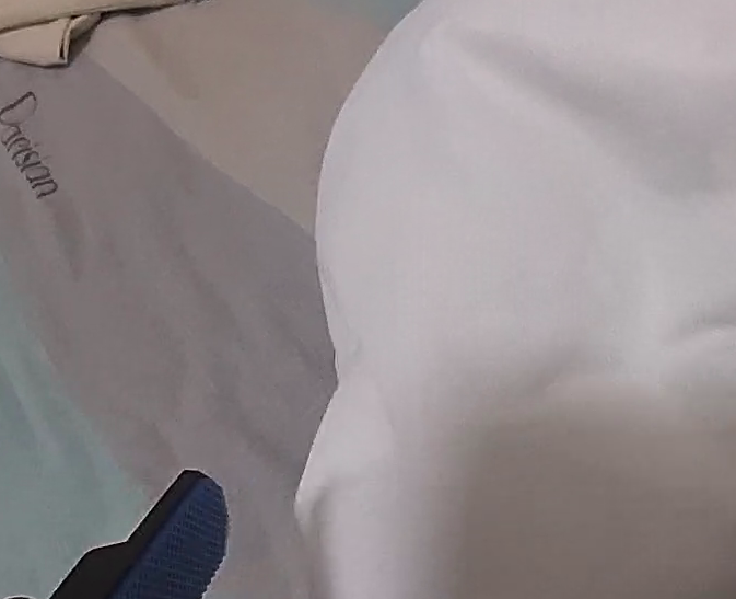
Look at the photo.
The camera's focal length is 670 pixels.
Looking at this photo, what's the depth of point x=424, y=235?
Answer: Close to 0.169 m.
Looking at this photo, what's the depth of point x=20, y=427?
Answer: Close to 0.326 m.
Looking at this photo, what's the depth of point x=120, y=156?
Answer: Close to 0.423 m.
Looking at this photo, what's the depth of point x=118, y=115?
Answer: Close to 0.450 m.
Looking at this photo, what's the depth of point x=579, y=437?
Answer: Close to 0.135 m.
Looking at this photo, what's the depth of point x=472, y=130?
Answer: Close to 0.169 m.
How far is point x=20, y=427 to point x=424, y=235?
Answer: Roughly 0.272 m.
